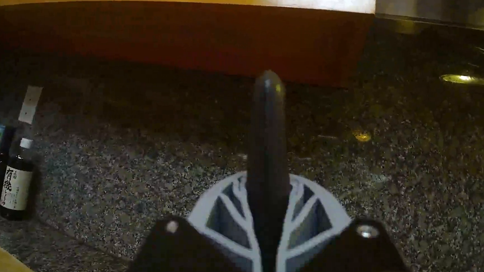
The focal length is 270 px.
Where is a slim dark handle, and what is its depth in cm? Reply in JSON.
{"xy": [266, 183], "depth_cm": 10.0}
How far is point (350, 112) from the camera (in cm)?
56.3
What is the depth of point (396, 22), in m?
0.561
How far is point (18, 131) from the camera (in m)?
0.691
